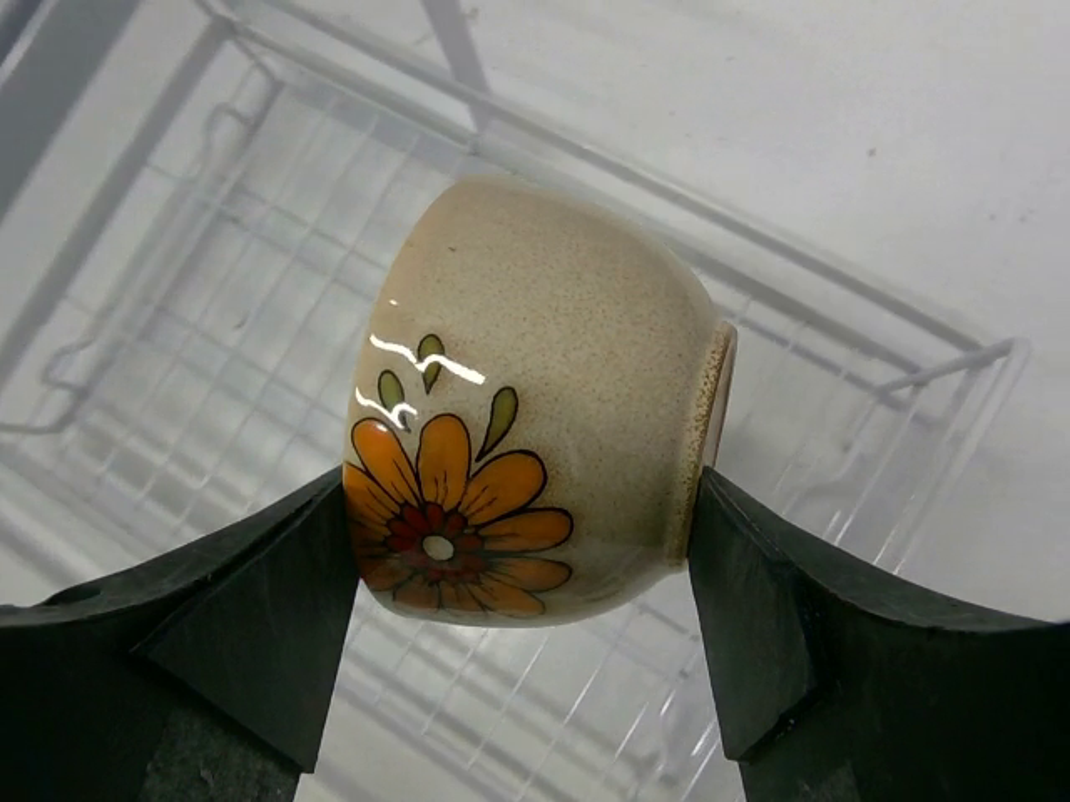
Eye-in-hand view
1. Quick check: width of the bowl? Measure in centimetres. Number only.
6.8
